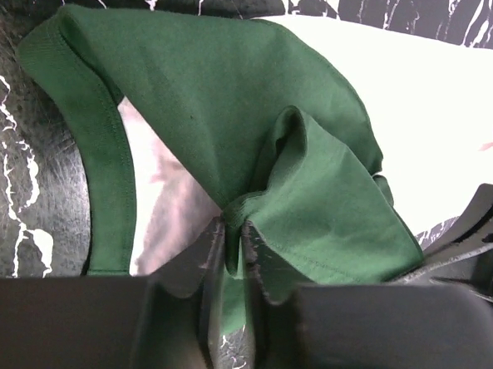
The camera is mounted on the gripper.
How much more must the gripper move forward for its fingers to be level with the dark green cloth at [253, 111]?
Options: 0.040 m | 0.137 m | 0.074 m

0.074 m

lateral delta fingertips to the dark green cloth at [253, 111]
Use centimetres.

1.1 cm right.

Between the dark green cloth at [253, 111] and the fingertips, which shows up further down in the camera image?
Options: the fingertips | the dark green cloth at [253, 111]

the fingertips

